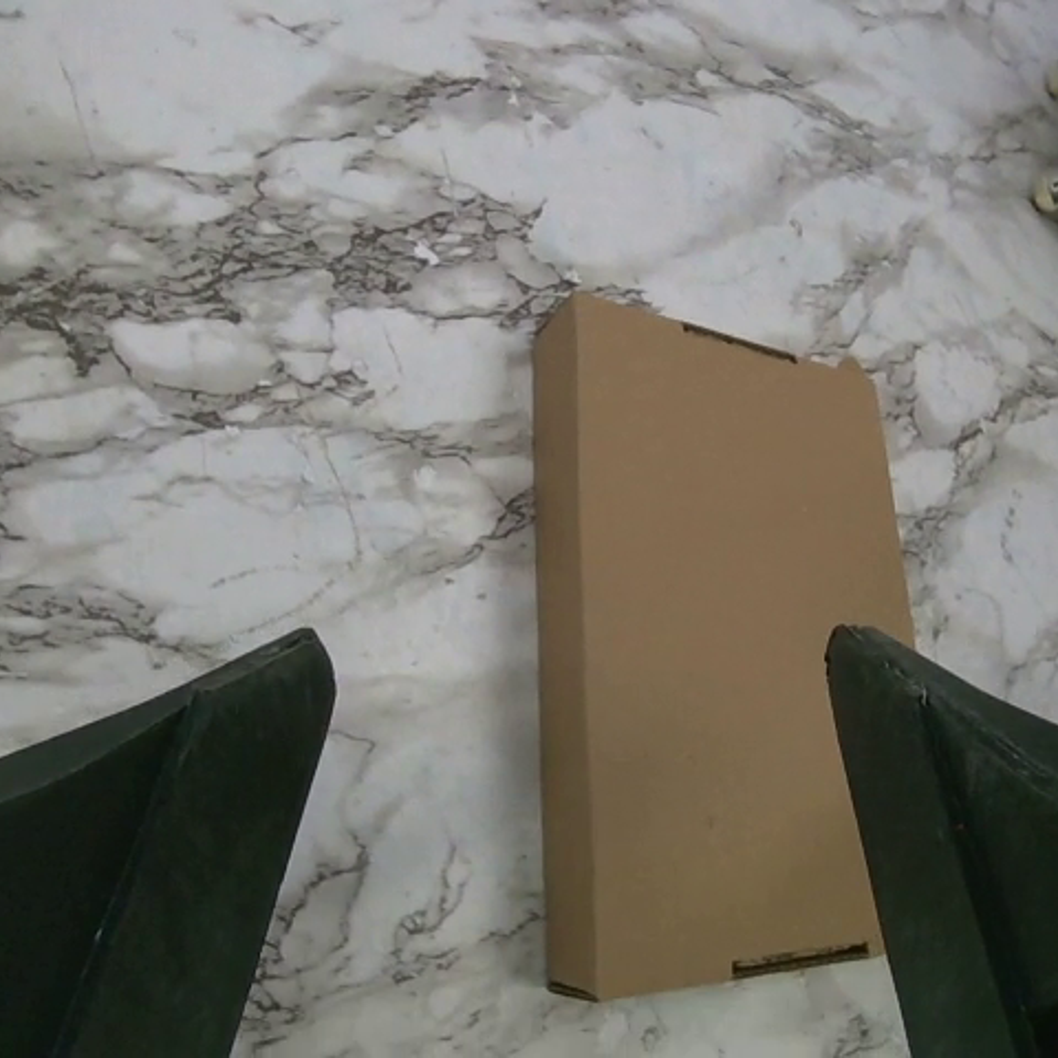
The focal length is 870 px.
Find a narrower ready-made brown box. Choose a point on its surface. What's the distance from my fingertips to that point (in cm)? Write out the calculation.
Where the fingertips would meet: at (578, 648), depth ≈ 14.9 cm
Narrower ready-made brown box: at (717, 523), depth ≈ 27.0 cm
Ahead = object depth − fingertip depth = 27.0 − 14.9 = 12.1 cm
Right of the fingertips ≈ 3.7 cm
Down from the fingertips ≈ -2.4 cm
Straight-line distance = √(ahead² + right² + down²) = √(12.1² + 3.7² + (-2.4)²) = 12.9 cm
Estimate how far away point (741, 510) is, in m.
0.277
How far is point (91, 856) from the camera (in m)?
0.081
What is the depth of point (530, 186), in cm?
31.7
